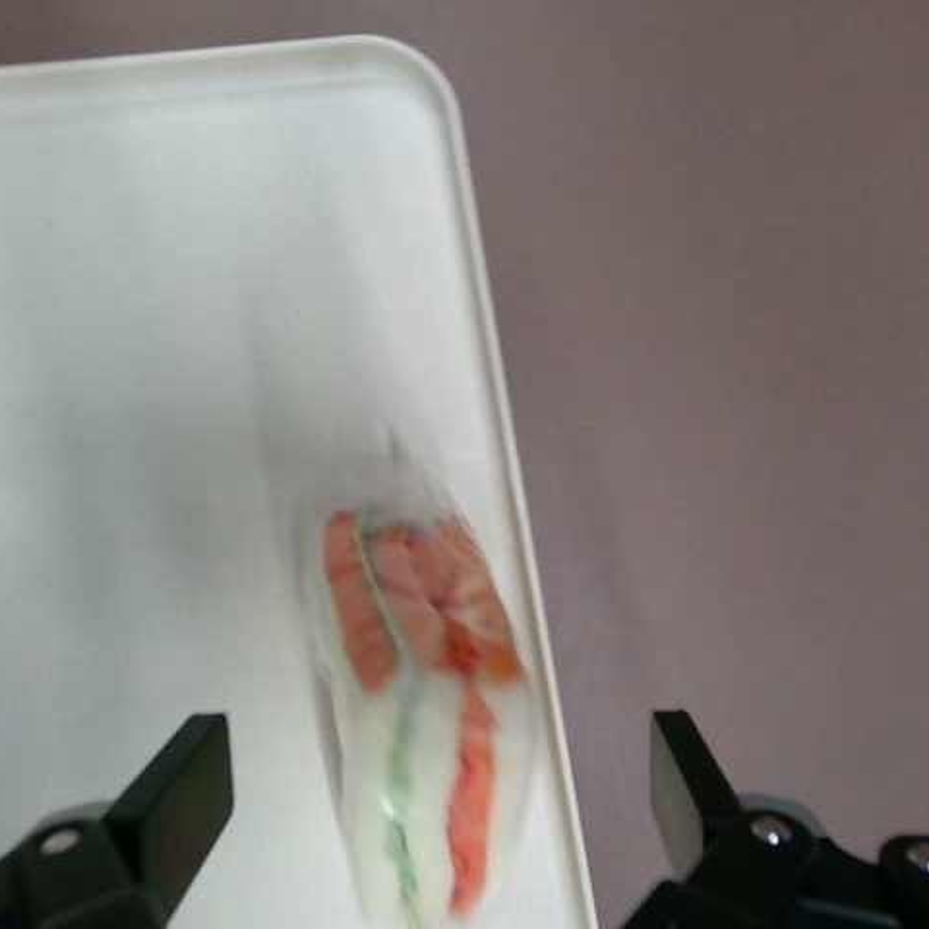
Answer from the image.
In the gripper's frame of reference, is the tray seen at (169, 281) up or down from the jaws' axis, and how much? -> 10.5 centimetres up
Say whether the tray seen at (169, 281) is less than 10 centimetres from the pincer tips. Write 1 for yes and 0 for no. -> 0
